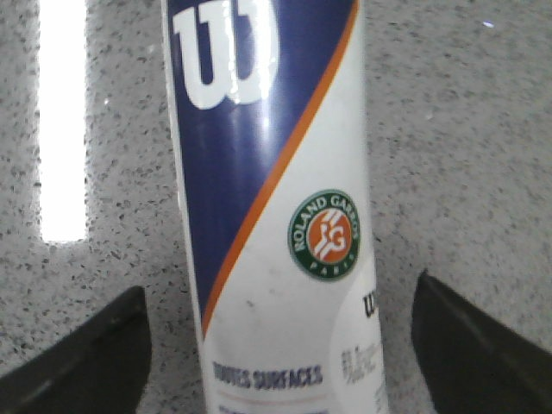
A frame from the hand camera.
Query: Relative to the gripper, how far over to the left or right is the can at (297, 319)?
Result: 3 mm to the right.
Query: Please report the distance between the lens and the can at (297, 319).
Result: 92 mm.
